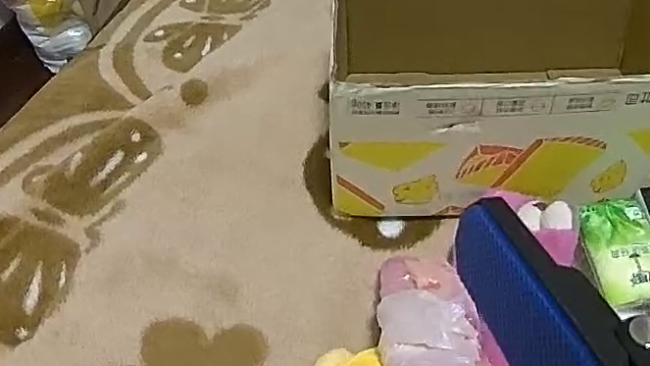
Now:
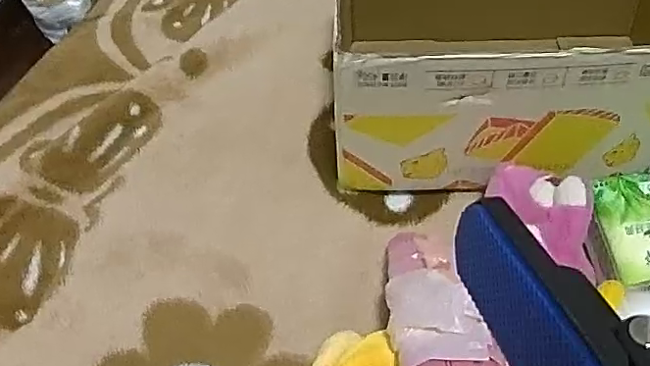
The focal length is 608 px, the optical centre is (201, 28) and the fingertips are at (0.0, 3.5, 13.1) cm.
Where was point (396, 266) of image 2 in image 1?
[388, 287]
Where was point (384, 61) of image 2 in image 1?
[378, 90]
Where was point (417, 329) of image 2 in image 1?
[407, 346]
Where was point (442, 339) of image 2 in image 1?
[431, 354]
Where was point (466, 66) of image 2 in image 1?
[456, 95]
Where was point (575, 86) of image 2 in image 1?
[561, 114]
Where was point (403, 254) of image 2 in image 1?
[395, 275]
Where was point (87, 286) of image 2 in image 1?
[87, 304]
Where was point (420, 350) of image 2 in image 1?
[409, 365]
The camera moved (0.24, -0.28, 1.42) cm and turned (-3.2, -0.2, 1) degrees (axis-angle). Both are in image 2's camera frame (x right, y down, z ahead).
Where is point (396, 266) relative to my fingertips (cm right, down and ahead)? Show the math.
Same point in image 1: (388, 287)
Lens distortion: too large to triangulate
Estimated depth ≈ 28.9 cm
Right of the camera ≈ 10.2 cm
Down from the camera ≈ 12.5 cm
Offset = (right, down, depth) - fingertips = (10.2, 12.5, 28.9) - (0.0, 3.5, 13.1) = (10.2, 9.0, 15.8) cm
Between the fingers? no
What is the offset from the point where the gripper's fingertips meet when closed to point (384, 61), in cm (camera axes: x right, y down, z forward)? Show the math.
Same point in image 1: (378, 90)
Lens distortion: small
With the camera's turn undone = (378, 90) rotated by (3.2, 0.2, -1) degrees = (380, 53)
Parallax in y = 53 - 61 = -8 px, too small to triangulate
Estimated depth ≈ 28.3 cm
Right of the camera ≈ 8.8 cm
Down from the camera ≈ 1.6 cm
Offset = (right, down, depth) - fingertips = (8.8, 1.6, 28.3) - (0.0, 3.5, 13.1) = (8.8, -1.9, 15.2) cm
Between the fingers? no
